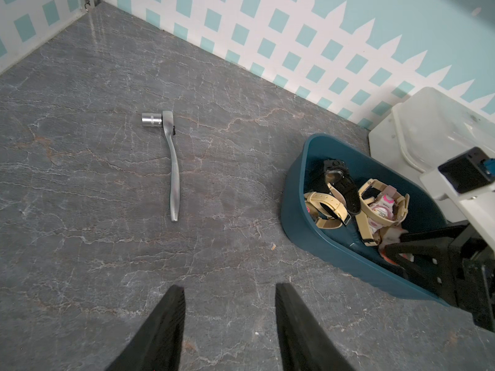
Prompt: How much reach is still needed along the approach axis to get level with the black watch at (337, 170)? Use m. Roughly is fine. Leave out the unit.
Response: 0.22

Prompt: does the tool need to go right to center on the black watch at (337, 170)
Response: Yes.

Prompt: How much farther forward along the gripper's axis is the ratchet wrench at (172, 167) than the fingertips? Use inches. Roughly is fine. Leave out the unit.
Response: 7

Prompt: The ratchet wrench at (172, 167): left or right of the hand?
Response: left

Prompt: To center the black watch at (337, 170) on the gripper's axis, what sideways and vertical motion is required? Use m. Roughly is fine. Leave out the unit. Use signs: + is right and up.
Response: (0.17, -0.04)

